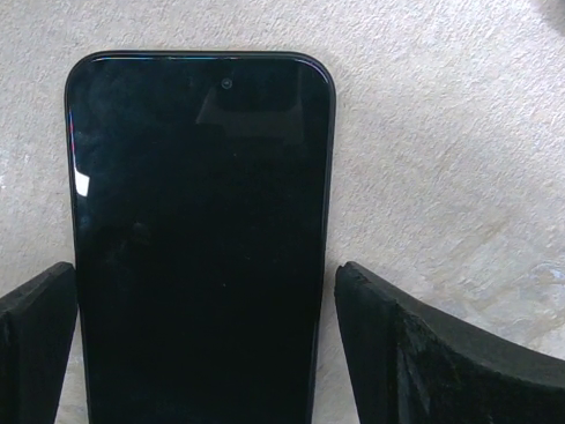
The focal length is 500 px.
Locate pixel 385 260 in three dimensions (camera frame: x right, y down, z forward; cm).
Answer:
(3.0, 1.5, 15.6)

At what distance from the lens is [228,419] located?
15.6cm

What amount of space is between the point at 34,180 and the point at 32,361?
0.058 m

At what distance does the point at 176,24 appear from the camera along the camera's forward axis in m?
0.133

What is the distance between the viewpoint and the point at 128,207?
13.6 cm

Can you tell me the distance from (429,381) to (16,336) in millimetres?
79

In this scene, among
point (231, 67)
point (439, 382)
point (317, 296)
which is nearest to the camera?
point (439, 382)

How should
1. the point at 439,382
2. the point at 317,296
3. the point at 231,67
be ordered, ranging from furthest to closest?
the point at 317,296, the point at 231,67, the point at 439,382

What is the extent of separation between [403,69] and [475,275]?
6.5 centimetres

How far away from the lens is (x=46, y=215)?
0.141 metres

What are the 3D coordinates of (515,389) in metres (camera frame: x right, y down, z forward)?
(0.029, 0.022, 0.066)

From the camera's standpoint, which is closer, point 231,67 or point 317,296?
point 231,67

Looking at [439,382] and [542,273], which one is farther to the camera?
[542,273]

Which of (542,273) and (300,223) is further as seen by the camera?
(542,273)

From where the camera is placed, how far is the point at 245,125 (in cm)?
13.3

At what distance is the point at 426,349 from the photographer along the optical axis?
0.091m

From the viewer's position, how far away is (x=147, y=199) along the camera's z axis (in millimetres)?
136

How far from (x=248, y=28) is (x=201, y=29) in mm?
13

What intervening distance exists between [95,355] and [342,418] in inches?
3.29

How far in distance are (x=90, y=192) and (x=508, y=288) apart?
0.420 ft

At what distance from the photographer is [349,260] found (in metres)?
0.155

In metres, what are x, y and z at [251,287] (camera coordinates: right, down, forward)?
(-0.009, 0.022, 0.145)

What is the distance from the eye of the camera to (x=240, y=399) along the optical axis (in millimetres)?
155
